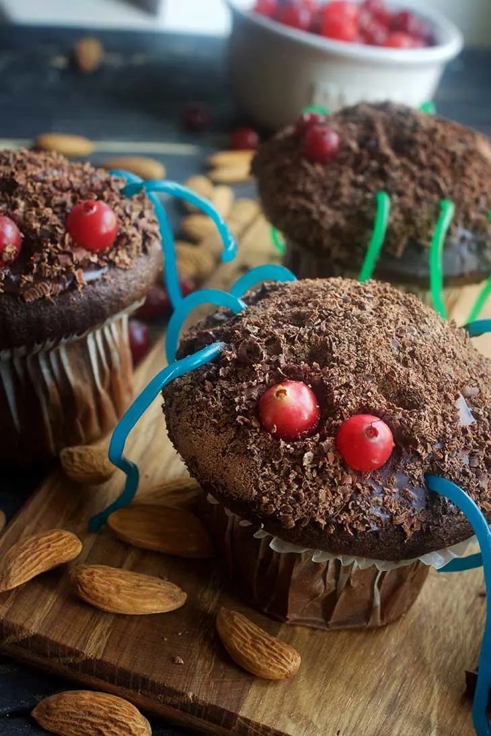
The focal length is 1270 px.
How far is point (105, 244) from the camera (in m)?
0.318
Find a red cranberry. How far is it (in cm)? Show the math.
Location: (288, 410)
Opposite edges: (259, 415), (318, 406)
Size in pixels = sqrt((318 - 259)^2 + (415 - 406)^2) = 60 px
Physical size ≈ 1.3 cm
Depth = focal length * physical size / size in pixels = 1270 * 1.3 / 60 = 27.5 cm
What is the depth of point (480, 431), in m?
0.282
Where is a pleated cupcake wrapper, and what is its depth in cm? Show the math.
Location: (359, 562)
Opposite edges: (207, 500), (472, 550)
Size in pixels = sqrt((472 - 207)^2 + (550 - 500)^2) = 270 px
Physical size ≈ 6.1 cm
Depth = focal length * physical size / size in pixels = 1270 * 6.1 / 270 = 28.7 cm
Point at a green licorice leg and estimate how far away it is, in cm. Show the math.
Location: (438, 255)
Opposite edges: (436, 310), (444, 199)
Size in pixels = sqrt((444 - 436)^2 + (310 - 199)^2) = 111 px
Physical size ≈ 3.2 cm
Depth = focal length * physical size / size in pixels = 1270 * 3.2 / 111 = 36.6 cm
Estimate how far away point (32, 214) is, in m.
0.315
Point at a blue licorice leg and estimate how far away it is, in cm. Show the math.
Location: (135, 417)
Opposite edges: (88, 526), (215, 342)
Size in pixels = sqrt((215 - 88)^2 + (526 - 342)^2) = 224 px
Physical size ≈ 5.1 cm
Depth = focal length * physical size / size in pixels = 1270 * 5.1 / 224 = 28.9 cm
